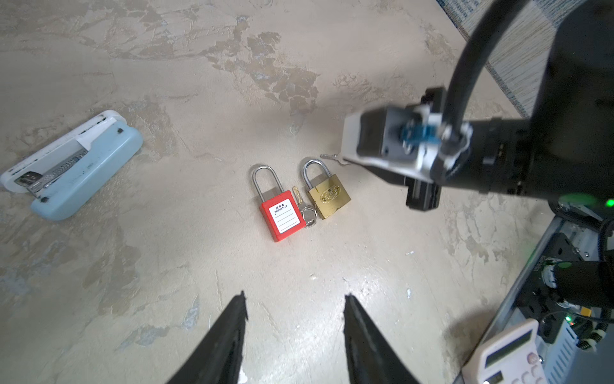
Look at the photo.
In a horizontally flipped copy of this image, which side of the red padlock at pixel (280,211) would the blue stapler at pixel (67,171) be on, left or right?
right
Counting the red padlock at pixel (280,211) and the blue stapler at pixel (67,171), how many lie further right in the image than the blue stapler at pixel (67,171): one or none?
one
